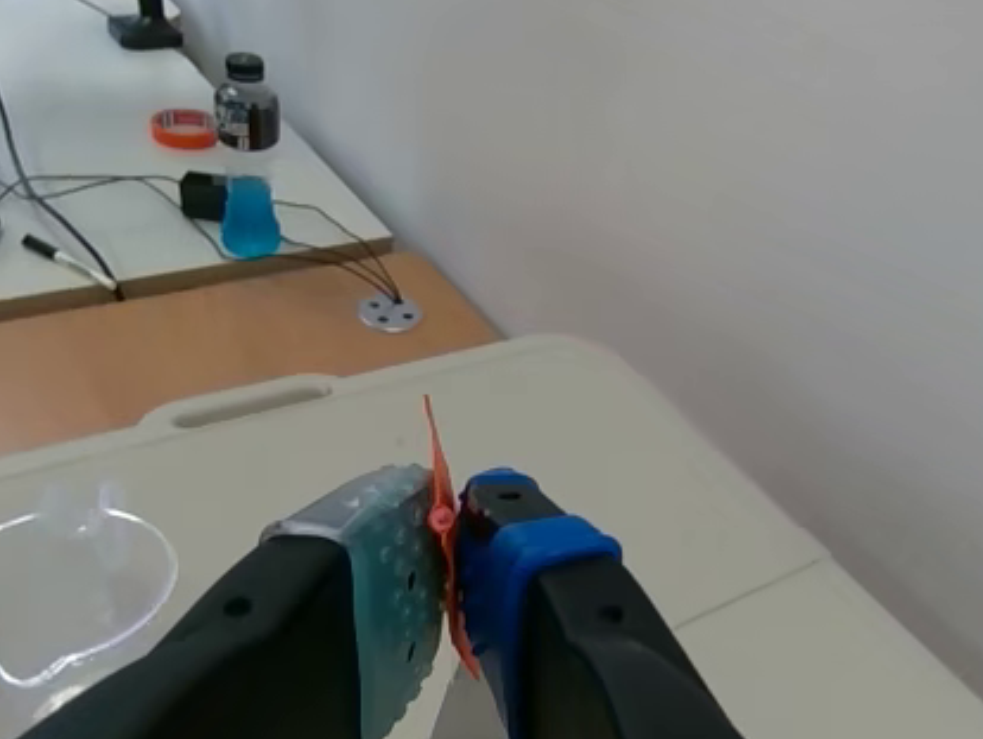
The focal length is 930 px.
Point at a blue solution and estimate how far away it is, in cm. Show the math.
Pixel: (250, 226)
Opposite edges: (251, 177), (251, 257)
Span in pixels = 257 - 177 = 80 px
Real span ≈ 9.2 cm
Distance from the camera = focal length · real span / span in pixels = 930 · 9.2 / 80 = 107.0 cm
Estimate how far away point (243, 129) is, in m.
0.992
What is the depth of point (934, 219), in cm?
60.7
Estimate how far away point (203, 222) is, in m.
1.128
